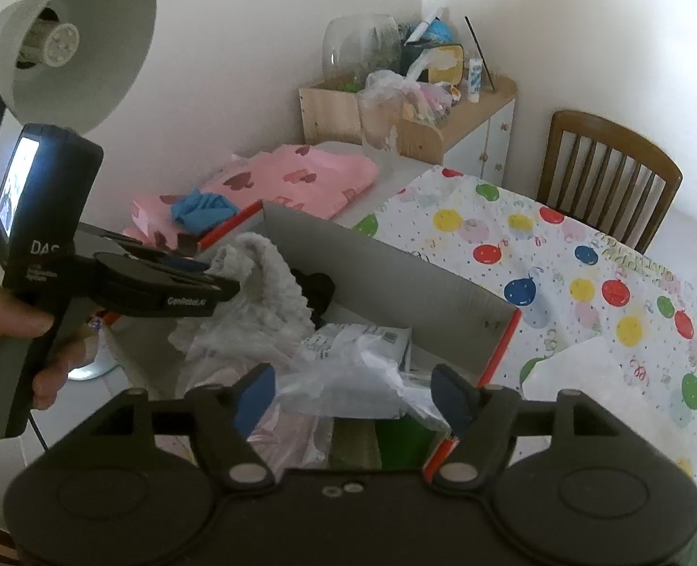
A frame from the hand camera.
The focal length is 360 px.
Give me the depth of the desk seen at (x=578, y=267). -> 40.6 centimeters
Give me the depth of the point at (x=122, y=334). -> 26.9 centimeters
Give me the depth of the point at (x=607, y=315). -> 34.9 centimeters
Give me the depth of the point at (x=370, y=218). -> 49.4 centimeters
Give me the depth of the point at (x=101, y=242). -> 18.0 centimeters
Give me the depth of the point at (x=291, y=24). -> 59.8 centimeters
